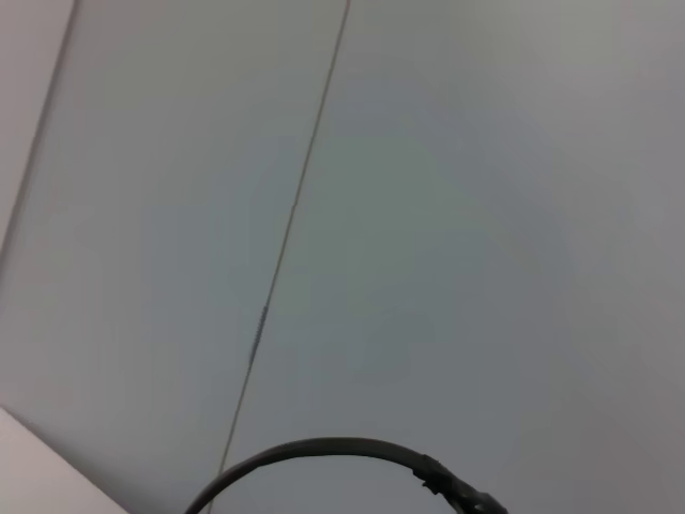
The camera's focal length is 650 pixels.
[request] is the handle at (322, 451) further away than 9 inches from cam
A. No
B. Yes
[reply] B. Yes
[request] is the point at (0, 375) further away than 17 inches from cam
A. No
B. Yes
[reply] B. Yes
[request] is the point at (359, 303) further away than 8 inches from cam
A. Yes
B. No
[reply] A. Yes
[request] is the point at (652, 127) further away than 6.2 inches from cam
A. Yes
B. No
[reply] A. Yes
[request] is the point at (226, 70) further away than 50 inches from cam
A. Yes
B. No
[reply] B. No
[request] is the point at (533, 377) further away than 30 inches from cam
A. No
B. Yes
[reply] A. No
